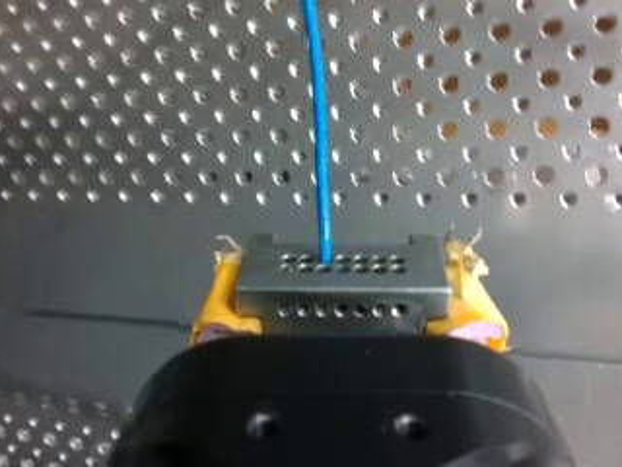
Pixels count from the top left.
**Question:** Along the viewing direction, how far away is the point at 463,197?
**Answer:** about 25.4 centimetres

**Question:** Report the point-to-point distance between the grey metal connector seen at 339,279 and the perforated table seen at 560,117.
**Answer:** about 16.4 centimetres

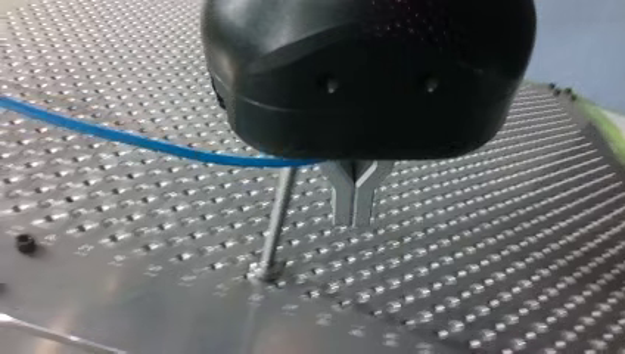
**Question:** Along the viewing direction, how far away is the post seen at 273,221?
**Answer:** about 25.2 centimetres

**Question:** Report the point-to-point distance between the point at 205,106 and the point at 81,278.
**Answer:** about 22.7 centimetres

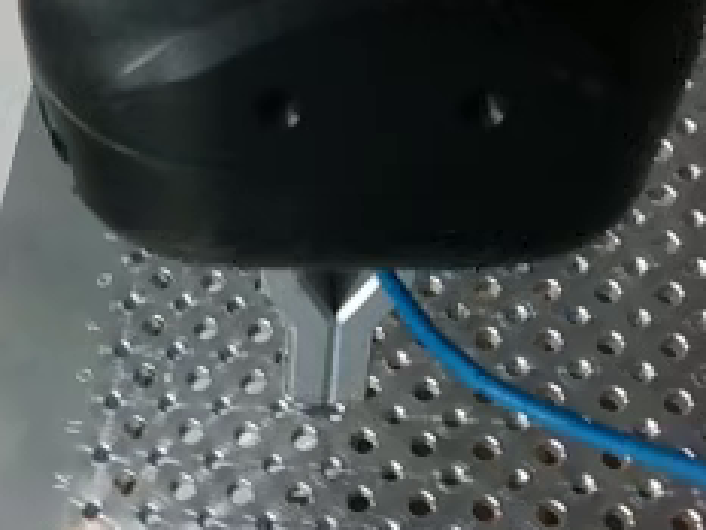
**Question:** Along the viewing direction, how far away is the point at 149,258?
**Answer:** about 34.7 centimetres

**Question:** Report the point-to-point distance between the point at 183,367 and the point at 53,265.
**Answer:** about 7.1 centimetres

